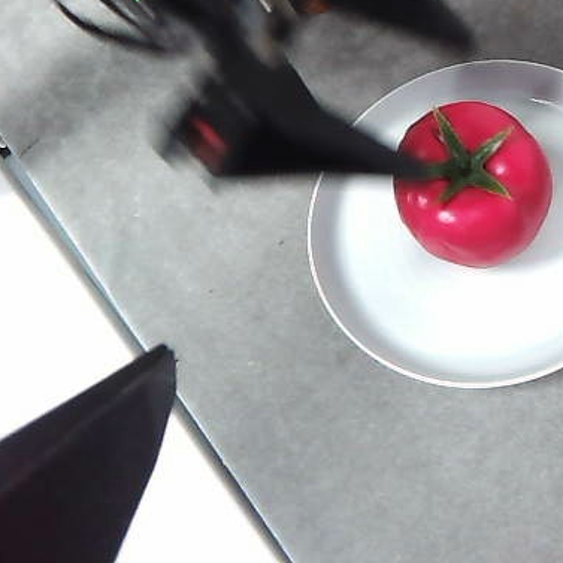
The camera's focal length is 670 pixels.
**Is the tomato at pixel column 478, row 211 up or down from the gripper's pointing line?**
down

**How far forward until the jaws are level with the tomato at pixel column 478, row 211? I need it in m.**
0.171

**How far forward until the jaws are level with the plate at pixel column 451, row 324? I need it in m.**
0.191

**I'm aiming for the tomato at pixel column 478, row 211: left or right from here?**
right

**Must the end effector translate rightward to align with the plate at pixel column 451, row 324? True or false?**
True

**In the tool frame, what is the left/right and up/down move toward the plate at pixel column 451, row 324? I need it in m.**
right 0.036 and down 0.109

